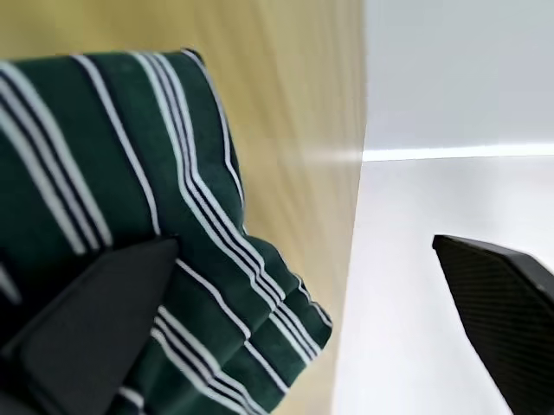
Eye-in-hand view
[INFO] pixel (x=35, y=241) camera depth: 66 mm.
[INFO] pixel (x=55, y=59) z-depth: 68 mm.
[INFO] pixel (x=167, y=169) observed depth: 90 mm.
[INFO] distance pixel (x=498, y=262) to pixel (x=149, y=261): 96 mm.
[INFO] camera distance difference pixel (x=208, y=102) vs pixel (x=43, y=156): 32 mm.
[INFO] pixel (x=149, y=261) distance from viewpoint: 81 mm.
